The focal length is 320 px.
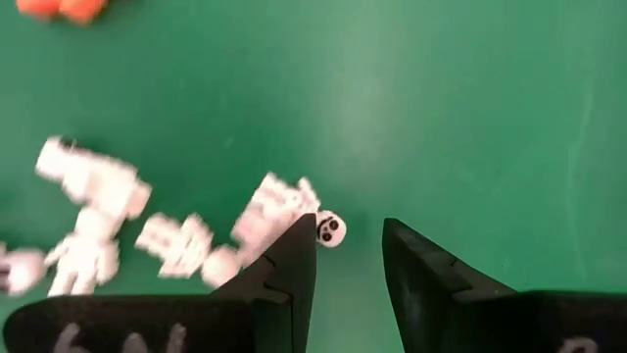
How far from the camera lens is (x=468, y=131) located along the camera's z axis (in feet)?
0.403

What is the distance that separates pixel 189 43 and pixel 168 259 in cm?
7.4

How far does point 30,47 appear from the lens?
0.103m

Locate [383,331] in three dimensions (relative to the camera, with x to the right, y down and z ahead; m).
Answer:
(0.027, 0.060, 0.123)

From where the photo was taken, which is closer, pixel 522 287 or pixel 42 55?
pixel 42 55

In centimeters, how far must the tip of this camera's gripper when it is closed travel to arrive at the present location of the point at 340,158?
2.8

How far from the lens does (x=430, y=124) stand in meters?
0.121

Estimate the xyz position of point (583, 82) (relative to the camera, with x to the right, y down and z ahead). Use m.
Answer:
(0.110, -0.039, 0.128)

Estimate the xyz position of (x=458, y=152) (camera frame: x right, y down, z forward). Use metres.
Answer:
(0.056, -0.010, 0.123)

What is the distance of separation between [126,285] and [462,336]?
110mm

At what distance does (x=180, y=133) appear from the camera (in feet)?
0.366

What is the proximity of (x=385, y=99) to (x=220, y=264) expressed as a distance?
8.3 centimetres

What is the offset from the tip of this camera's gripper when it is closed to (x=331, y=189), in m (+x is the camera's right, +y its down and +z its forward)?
(-0.004, -0.014, 0.010)

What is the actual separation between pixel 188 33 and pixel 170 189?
0.179 ft

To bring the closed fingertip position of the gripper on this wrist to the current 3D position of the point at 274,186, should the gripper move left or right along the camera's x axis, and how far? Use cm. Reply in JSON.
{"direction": "left", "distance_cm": 2.5}

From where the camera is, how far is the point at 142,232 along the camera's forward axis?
0.105m

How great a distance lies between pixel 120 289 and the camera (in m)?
0.113

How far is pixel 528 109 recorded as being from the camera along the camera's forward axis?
126 mm

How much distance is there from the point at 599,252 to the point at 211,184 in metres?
0.164

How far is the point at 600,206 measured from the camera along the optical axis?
133 mm

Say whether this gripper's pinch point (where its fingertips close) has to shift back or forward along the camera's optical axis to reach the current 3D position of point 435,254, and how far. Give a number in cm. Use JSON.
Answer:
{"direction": "back", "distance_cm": 3.4}

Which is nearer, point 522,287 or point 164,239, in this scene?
point 164,239

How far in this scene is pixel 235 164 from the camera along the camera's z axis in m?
0.115

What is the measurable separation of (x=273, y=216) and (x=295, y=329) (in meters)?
0.042
